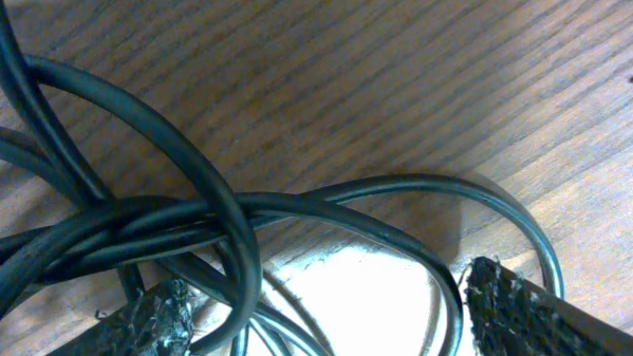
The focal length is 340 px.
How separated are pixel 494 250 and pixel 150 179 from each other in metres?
0.102

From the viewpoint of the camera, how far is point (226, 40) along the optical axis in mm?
79

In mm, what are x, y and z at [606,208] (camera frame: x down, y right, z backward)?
(10, 91, -107)

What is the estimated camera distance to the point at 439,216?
10.0cm

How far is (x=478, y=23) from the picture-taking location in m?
0.084

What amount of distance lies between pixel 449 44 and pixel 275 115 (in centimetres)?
4.7

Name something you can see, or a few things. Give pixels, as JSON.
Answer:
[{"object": "crossed black cables", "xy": [172, 222]}]

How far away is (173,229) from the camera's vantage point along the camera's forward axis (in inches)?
3.17

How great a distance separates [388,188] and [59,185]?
8.2 cm

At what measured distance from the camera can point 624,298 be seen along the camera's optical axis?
119 millimetres

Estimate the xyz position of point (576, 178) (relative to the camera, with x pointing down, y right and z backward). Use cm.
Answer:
(0.0, 7.8, -10.2)

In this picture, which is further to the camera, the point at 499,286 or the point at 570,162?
the point at 570,162

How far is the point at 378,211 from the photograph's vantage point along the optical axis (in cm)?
9.7

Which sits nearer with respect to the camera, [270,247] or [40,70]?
[40,70]

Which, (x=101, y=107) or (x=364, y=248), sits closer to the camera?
(x=101, y=107)

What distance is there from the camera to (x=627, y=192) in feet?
0.347

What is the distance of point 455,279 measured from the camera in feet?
0.354

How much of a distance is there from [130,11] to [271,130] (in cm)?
4.0
